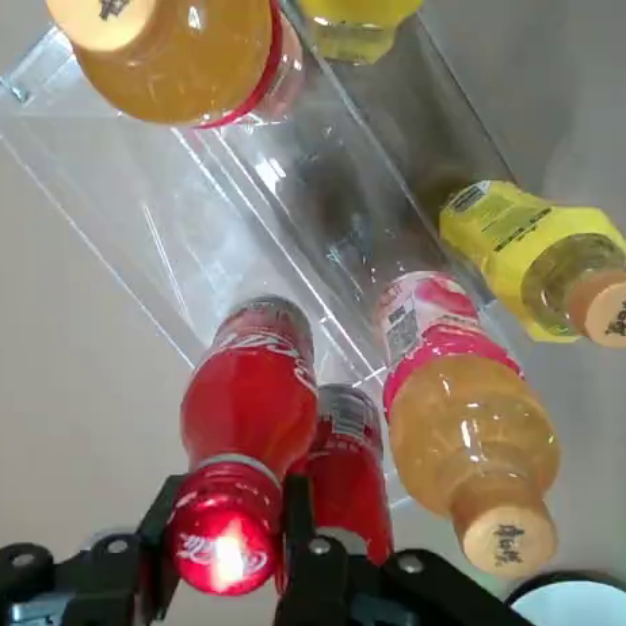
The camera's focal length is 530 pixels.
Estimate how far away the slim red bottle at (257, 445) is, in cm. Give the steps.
Real size ≈ 3.9 cm
Opposite edges: (184, 438), (305, 451)
Size in pixels = √((305 − 184)² + (451 − 438)²) = 122 px
Distance from the camera = focal length × real size / size in pixels = 530 × 3.9 / 122 = 16.9 cm
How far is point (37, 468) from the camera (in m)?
0.568
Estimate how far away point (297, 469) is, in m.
0.170
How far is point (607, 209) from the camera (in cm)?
39.5
